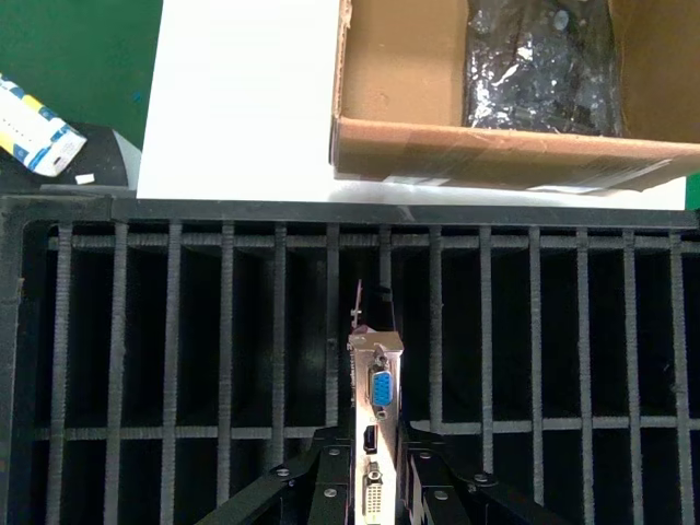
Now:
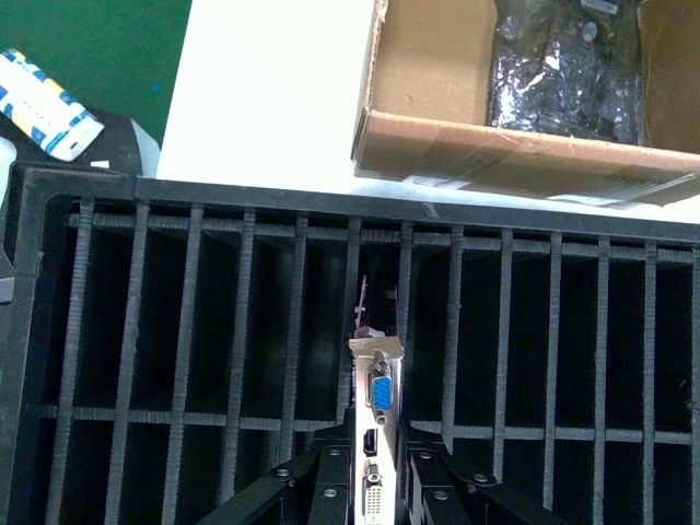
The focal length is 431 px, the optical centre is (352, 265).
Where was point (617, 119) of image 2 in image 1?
[593, 106]
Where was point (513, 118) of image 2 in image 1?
[489, 112]
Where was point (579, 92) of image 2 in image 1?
[553, 82]
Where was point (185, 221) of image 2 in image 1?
[164, 237]
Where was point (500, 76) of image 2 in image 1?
[474, 70]
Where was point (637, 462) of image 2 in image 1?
[624, 447]
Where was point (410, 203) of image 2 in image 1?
[385, 207]
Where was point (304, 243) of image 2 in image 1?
[284, 252]
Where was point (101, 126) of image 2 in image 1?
[83, 139]
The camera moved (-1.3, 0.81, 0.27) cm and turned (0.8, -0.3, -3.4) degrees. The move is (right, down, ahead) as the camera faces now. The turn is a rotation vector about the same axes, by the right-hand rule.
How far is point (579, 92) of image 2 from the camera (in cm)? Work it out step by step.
Match in image 1: (553, 82)
Lens distortion: small
Corrected for the turn = (553, 82) rotated by (-0.8, 0.3, 3.4) degrees = (565, 101)
Parallax in x = 565 - 579 = -14 px
Pixels from centre = 565 - 352 = 213 px
Depth = (focal length × move right - pixels from centre × move ahead) / parallax = (431 × (-1.3) - 213 × 0.27) / (-14) = (-560.3 - 57.51) / (-14) = -617.81 / (-14) = 44.1 cm
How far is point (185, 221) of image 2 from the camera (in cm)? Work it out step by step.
Match in image 1: (164, 237)
Lens distortion: small
Corrected for the turn = (164, 237) rotated by (-0.8, 0.3, 3.4) degrees = (169, 232)
Parallax in x = 169 - 185 = -16 px
Pixels from centre = 169 - 352 = -183 px
Depth = (focal length × move right - pixels from centre × move ahead) / parallax = (431 × (-1.3) - (-183) × 0.27) / (-16) = (-560.3 - (-49.41)) / (-16) = -510.89 / (-16) = 31.9 cm
